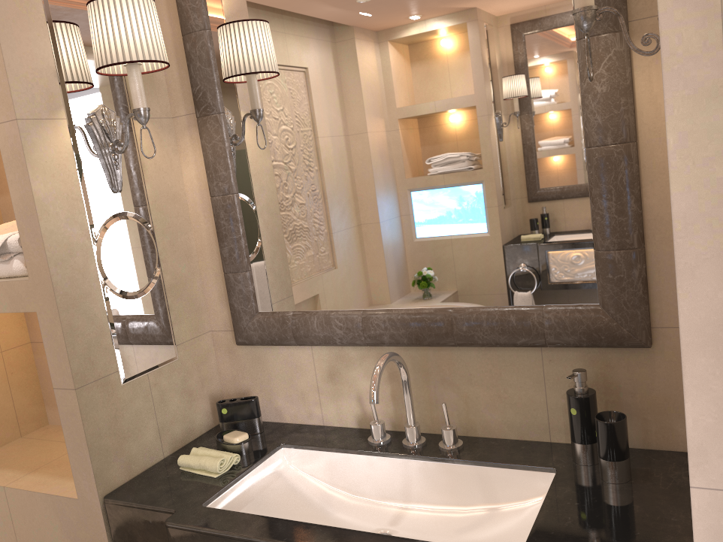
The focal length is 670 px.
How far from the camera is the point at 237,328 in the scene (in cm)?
193

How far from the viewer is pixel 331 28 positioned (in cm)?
162

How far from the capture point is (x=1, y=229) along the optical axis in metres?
1.85

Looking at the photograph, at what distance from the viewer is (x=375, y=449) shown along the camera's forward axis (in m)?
1.69

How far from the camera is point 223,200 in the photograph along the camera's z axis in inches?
73.0

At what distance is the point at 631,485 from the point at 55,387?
52.5 inches

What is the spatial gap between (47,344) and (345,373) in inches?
29.7

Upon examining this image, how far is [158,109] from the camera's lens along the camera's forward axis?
188 cm

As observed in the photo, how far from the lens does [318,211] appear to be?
1745 millimetres

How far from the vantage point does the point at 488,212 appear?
60.4 inches

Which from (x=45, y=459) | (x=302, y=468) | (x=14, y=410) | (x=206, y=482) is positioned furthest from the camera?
(x=14, y=410)

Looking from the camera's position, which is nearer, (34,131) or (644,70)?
(644,70)

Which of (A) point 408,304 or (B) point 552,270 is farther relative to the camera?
(A) point 408,304

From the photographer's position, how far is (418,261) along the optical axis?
164cm

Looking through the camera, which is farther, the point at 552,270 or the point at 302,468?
the point at 302,468

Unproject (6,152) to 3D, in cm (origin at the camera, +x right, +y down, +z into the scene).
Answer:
(-82, -27, 154)

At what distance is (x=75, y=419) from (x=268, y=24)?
3.59 ft

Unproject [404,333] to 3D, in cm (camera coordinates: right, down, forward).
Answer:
(11, 16, 168)

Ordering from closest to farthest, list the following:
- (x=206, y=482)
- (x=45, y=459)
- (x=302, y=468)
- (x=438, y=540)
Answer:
(x=438, y=540), (x=206, y=482), (x=302, y=468), (x=45, y=459)

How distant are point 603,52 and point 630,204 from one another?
314mm

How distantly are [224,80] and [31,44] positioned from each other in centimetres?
47

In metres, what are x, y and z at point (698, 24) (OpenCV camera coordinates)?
(0.33, -0.24, 0.65)

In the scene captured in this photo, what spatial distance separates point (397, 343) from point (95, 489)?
0.83 m
